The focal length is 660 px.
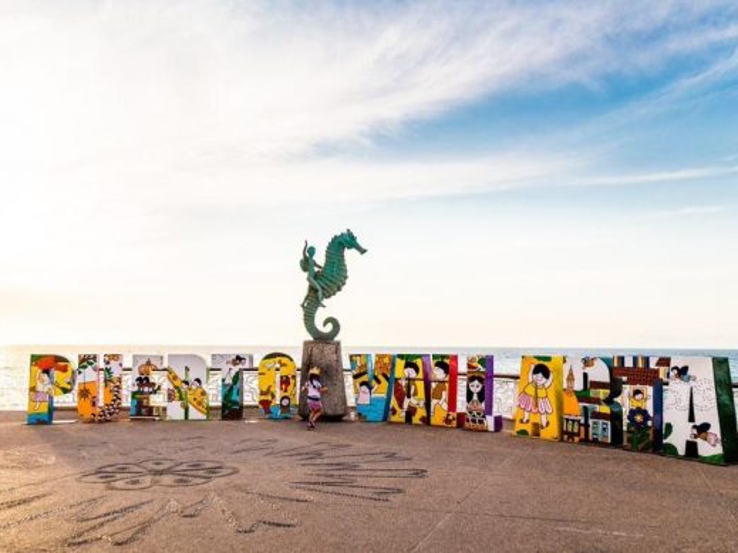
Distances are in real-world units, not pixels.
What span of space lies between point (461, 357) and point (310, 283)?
4532 millimetres

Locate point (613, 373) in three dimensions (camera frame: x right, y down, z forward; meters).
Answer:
(4.89, 1.93, 13.41)

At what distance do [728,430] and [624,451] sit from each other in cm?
186

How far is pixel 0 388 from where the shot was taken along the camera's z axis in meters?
58.0

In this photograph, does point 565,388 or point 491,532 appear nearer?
point 491,532

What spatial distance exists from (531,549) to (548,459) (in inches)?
203

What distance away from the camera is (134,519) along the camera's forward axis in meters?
7.41

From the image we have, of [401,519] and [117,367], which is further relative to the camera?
[117,367]

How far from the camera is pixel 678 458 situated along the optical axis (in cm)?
1177

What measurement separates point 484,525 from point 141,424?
11.2 metres

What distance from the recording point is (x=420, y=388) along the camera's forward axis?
16.5 meters

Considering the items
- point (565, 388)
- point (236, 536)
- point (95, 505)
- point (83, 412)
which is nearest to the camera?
point (236, 536)

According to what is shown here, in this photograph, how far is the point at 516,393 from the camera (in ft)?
49.6

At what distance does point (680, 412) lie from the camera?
39.6ft

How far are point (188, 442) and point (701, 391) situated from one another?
9618 mm

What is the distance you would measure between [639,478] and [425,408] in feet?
22.5

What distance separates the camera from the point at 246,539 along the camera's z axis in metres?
6.71

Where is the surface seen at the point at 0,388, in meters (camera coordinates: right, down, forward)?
(-32.60, 9.94, 57.96)

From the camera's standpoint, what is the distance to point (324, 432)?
14754mm

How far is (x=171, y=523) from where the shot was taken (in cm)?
725

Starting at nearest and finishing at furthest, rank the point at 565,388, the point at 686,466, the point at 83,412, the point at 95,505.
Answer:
the point at 95,505, the point at 686,466, the point at 565,388, the point at 83,412

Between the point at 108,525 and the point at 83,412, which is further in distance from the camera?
the point at 83,412

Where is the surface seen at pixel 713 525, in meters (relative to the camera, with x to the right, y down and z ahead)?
(3.79, 2.74, 7.42)
